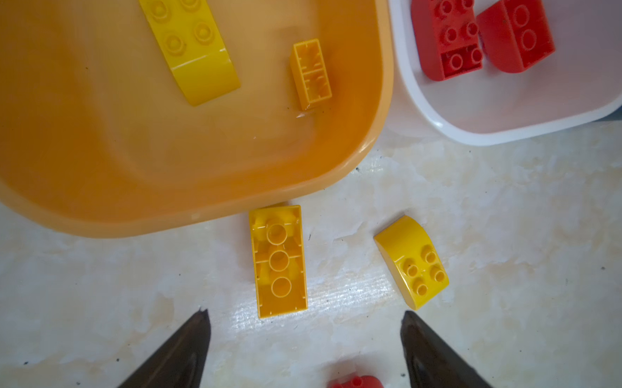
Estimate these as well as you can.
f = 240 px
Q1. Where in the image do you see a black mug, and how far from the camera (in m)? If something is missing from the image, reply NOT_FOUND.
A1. NOT_FOUND

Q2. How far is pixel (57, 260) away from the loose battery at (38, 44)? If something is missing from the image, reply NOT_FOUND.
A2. NOT_FOUND

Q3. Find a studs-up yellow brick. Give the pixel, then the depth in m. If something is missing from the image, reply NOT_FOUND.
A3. (412, 262), 0.170 m

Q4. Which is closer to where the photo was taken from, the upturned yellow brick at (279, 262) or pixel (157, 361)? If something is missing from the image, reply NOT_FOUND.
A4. Pixel (157, 361)

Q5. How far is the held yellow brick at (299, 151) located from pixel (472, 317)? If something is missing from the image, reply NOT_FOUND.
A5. NOT_FOUND

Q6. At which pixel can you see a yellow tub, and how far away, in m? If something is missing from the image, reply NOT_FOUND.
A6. (155, 185), 0.142 m

